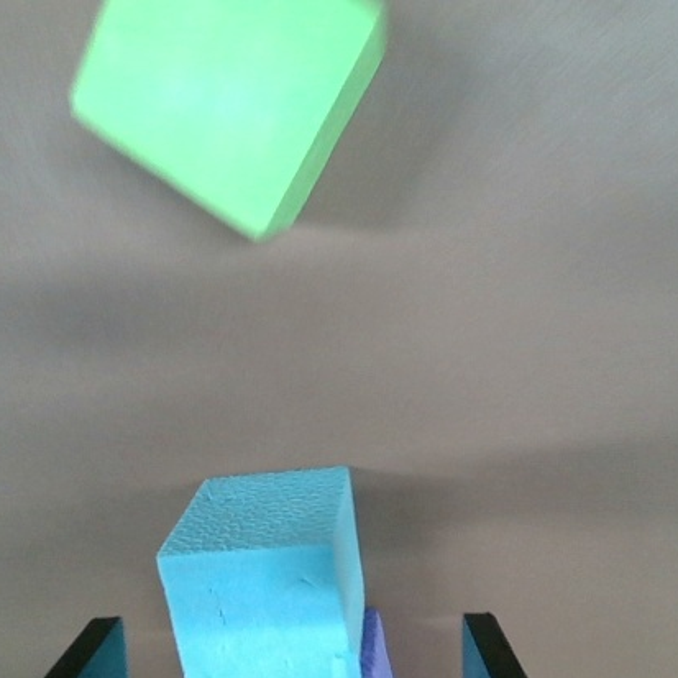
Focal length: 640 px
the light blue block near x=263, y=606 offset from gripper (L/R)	0.013 metres to the left.
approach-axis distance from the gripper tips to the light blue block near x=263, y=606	0.040 metres.
